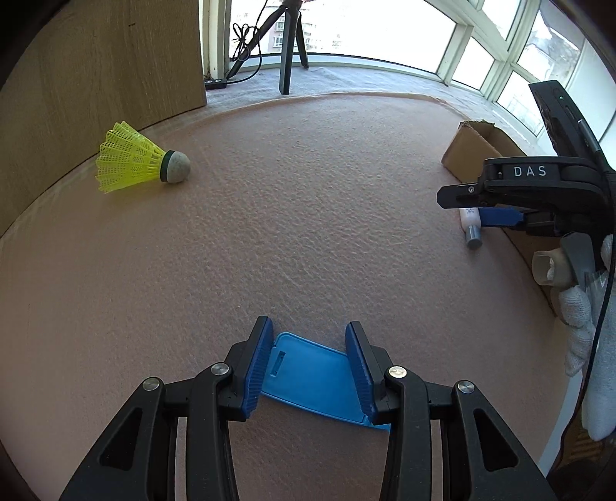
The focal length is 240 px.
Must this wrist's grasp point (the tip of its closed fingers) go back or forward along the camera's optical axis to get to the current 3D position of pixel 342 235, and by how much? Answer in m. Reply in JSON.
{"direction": "forward", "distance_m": 0.033}

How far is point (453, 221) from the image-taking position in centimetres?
19.3

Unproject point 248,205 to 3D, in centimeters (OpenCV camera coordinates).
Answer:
(-4.5, -4.2, 16.5)

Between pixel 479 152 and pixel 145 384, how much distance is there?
0.316m

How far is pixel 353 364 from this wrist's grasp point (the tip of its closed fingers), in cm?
4.3

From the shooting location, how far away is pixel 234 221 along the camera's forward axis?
15.7 cm

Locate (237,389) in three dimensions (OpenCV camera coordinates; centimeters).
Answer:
(-2.3, 4.1, 6.6)

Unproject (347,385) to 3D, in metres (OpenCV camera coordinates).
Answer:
(0.018, 0.059, 0.103)

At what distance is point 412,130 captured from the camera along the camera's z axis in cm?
27.6

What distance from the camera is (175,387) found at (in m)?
0.064

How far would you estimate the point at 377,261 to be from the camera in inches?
6.22

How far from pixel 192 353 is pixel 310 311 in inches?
2.84

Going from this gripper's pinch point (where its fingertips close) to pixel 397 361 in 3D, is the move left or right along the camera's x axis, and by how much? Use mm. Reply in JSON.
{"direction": "right", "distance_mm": 52}

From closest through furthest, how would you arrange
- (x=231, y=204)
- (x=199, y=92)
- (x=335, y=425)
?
(x=335, y=425), (x=231, y=204), (x=199, y=92)

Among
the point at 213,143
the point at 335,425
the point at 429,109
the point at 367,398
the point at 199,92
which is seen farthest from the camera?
the point at 429,109

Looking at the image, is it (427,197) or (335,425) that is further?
(427,197)

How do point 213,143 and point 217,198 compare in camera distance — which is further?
point 213,143

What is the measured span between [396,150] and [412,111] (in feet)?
0.579

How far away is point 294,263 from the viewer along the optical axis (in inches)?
5.81

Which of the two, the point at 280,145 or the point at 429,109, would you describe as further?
the point at 429,109

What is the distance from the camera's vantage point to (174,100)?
0.211 m

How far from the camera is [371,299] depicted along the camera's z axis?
0.143 meters

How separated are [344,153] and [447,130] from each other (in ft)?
0.867

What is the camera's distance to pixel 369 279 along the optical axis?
0.150 m

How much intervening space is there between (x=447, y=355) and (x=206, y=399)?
14.4cm

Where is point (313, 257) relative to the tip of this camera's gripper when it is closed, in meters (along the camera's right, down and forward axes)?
(0.003, -0.038, 0.021)

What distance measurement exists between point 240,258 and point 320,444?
0.119 meters
